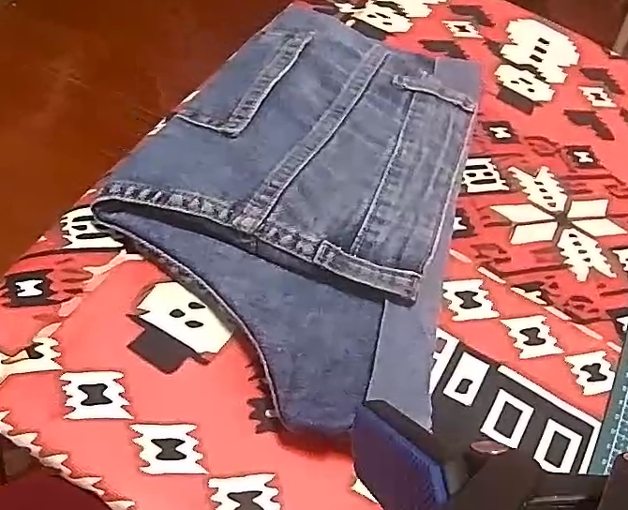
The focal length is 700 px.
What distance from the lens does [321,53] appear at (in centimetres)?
47.4

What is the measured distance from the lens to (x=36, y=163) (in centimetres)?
110.4

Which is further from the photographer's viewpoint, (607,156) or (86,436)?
(607,156)

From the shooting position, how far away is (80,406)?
322 millimetres

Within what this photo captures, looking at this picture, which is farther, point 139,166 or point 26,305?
point 139,166

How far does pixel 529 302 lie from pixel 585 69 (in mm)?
282

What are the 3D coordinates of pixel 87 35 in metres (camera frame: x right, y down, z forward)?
(-0.452, -0.455, 1.330)

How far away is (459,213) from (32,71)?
1074mm

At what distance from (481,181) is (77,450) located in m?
0.31

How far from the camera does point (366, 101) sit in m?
0.45

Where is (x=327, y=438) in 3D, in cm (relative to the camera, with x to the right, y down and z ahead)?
(0.9, 9.0, 33.7)

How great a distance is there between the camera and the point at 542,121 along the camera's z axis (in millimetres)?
521

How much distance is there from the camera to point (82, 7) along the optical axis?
1.39 m

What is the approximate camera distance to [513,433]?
355 millimetres

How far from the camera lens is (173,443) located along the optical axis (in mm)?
321

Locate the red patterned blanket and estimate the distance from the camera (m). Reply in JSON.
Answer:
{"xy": [235, 496], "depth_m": 0.311}

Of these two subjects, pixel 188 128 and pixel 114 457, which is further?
pixel 188 128

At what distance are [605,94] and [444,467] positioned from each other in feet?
1.78
